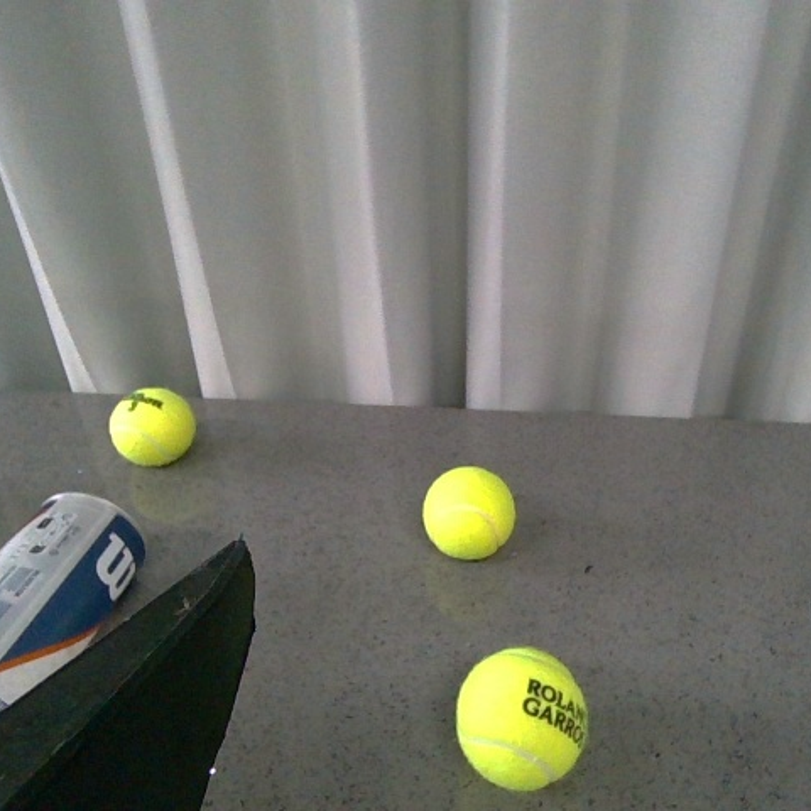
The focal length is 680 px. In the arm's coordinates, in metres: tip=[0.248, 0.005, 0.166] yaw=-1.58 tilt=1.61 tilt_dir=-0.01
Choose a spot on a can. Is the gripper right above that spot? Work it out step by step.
Can: at (29, 609)
Going straight down, the gripper lands: below the picture
Offset right in the picture ≈ -0.262 m
Offset up in the picture ≈ 0.200 m
Picture right, in the arm's axes = (cos(yaw), sin(yaw)) = (cos(-1.58), sin(-1.58)) = (-0.009, -1.000)
Picture up, in the arm's axes = (-sin(yaw), cos(yaw)) = (1.000, -0.009)
Move = offset right × picture right + offset up × picture up = -0.262 × (-0.009, -1.000) + 0.200 × (1.000, -0.009) = (0.202, 0.260) m
Target = tip + move = (0.248, 0.005) + (0.202, 0.260) = (0.450, 0.265) m
Distance to move = √(0.202² + 0.260²) = 0.329 m
Lined up (within 0.02 m)? 0.329 ≥ 0.02, so no
